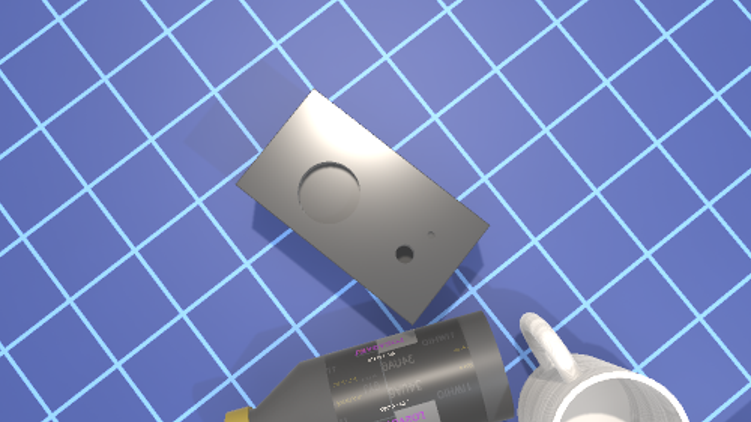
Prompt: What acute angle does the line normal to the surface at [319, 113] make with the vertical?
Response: 0°

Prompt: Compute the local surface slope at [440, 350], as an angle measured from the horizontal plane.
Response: 36°

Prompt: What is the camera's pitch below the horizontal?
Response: 85°

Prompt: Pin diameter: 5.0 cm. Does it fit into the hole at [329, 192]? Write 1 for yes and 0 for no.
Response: 0

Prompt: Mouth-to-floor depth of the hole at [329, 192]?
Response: 0.8 cm

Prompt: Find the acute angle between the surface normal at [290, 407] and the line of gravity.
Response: 39°

